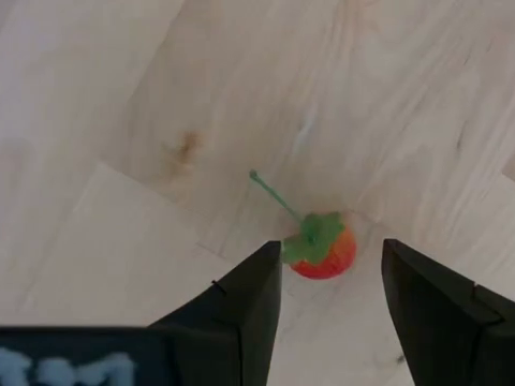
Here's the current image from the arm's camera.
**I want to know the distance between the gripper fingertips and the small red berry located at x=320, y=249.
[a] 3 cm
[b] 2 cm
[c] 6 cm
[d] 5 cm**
a

